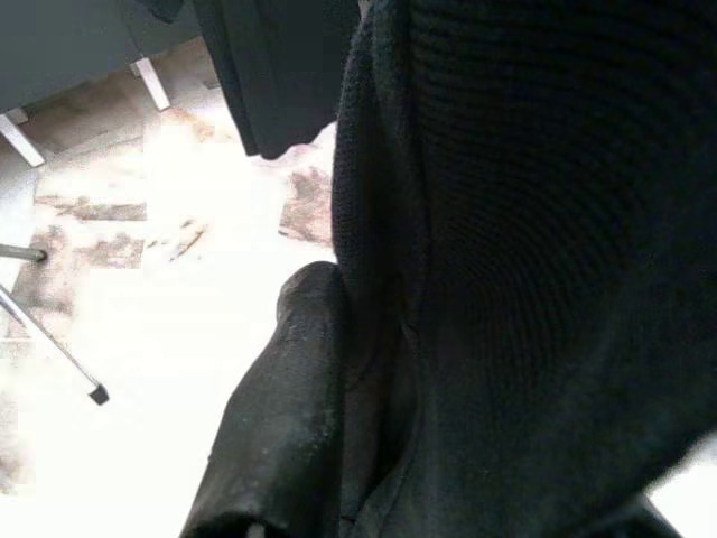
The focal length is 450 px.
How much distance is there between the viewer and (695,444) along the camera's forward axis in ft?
0.198

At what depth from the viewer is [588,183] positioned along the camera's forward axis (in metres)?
0.063

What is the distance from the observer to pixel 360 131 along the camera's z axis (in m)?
0.069

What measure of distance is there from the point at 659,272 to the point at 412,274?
0.037m

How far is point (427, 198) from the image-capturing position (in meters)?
0.067

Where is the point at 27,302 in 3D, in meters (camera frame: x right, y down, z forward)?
(-0.699, 0.061, 0.943)

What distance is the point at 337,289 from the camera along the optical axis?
0.088 m

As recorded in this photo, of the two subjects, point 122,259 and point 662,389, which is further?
point 122,259

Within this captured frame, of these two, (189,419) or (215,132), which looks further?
(215,132)

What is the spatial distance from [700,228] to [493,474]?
0.157 feet

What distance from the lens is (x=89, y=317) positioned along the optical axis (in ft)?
3.017

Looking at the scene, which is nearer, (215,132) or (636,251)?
(636,251)

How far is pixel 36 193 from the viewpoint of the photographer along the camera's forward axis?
110.6 cm

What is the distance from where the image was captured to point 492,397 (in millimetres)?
72

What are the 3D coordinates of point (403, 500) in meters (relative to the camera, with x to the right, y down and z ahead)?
(0.012, 0.060, 0.117)

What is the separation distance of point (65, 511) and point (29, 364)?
29.8 cm

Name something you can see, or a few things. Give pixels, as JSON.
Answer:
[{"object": "knit cloth", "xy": [537, 224]}]

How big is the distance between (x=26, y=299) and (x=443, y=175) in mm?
1140
